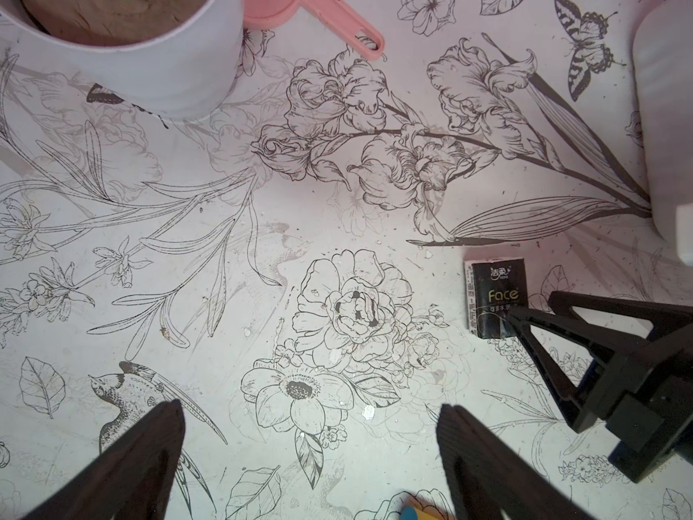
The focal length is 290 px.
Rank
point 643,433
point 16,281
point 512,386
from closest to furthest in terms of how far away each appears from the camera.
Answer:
point 643,433 < point 16,281 < point 512,386

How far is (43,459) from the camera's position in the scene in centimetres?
20.9

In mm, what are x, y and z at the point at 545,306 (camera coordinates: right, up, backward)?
(185, -41, -299)

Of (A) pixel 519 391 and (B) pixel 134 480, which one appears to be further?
(A) pixel 519 391

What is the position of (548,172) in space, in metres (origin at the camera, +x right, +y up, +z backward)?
(0.188, 0.077, -0.298)

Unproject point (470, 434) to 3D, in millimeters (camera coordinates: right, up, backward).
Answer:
(33, -44, -84)

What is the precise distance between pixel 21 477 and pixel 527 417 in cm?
43.5

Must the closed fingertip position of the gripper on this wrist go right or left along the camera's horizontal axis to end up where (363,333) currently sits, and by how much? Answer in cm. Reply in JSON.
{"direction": "right", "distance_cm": 2.4}

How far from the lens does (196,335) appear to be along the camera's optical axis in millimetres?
232

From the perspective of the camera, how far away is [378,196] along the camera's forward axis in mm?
263

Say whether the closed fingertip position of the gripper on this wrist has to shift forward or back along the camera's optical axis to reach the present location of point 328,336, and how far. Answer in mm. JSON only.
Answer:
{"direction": "forward", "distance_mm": 161}

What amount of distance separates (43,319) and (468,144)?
0.387 meters

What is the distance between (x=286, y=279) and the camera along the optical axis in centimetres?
24.7

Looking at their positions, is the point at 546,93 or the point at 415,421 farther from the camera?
the point at 546,93

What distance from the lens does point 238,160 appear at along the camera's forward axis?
238 mm

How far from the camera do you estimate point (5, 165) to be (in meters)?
0.200

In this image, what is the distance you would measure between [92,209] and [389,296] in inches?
10.08

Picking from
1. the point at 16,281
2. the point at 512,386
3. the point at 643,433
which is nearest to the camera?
the point at 643,433

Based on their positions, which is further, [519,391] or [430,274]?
[519,391]

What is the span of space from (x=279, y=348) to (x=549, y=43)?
0.366 metres

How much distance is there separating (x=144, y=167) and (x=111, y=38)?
0.101 meters

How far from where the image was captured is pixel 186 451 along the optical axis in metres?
0.232

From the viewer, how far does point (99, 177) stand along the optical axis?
21.6 cm

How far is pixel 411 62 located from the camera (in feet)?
0.885

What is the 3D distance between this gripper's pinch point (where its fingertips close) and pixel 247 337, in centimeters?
16.4

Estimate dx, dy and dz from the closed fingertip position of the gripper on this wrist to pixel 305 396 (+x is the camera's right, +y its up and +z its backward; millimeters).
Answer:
(-26, -62, -157)

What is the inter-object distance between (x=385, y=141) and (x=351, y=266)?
0.357ft
